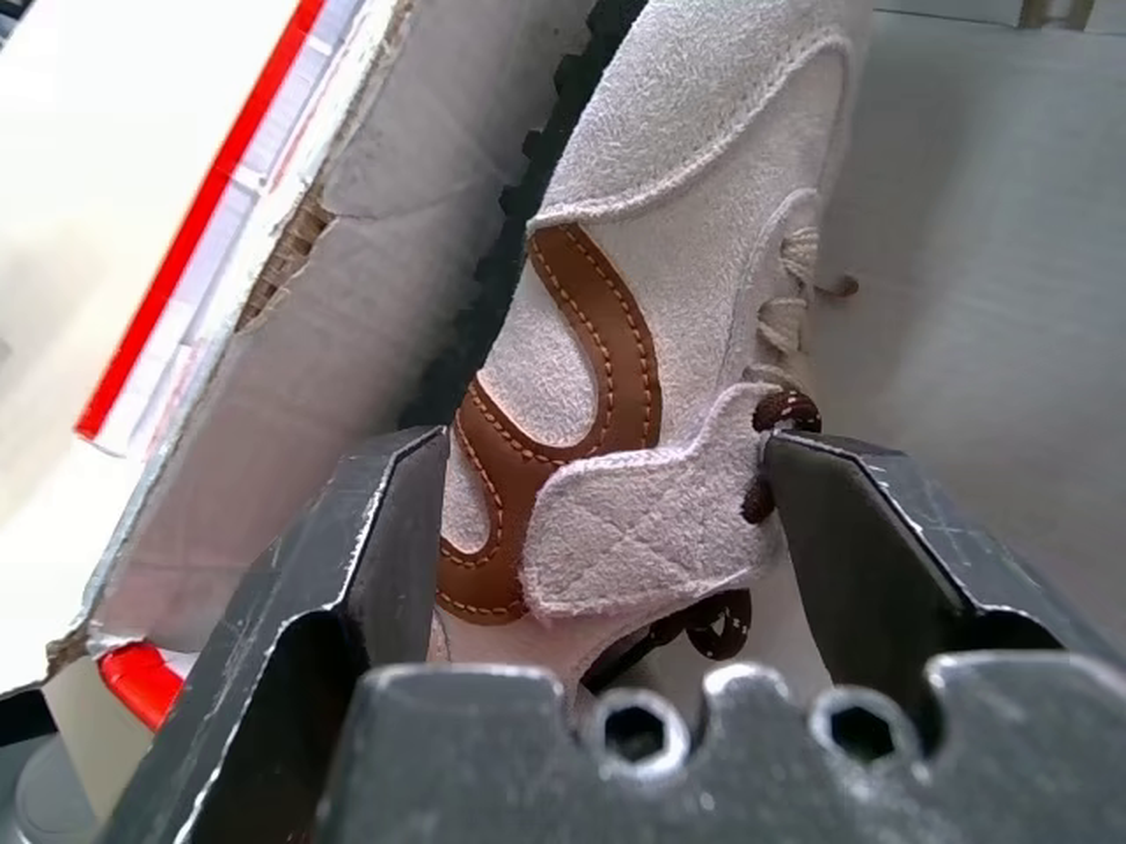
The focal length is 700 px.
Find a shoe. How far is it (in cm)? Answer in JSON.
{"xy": [607, 519], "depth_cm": 10.4}
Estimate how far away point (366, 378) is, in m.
0.132
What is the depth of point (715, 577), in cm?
10.3
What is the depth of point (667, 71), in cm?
10.9
